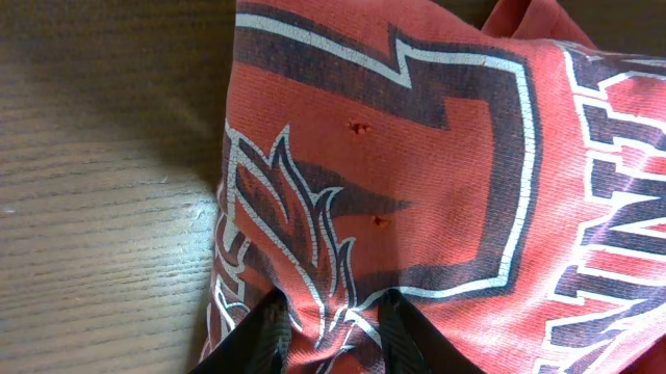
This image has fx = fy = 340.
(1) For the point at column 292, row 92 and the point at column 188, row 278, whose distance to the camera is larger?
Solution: point at column 188, row 278
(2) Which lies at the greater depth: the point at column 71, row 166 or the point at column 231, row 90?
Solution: point at column 71, row 166
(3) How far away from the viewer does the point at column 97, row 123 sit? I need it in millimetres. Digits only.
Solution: 95
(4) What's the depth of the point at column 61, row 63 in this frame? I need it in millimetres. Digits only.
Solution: 87
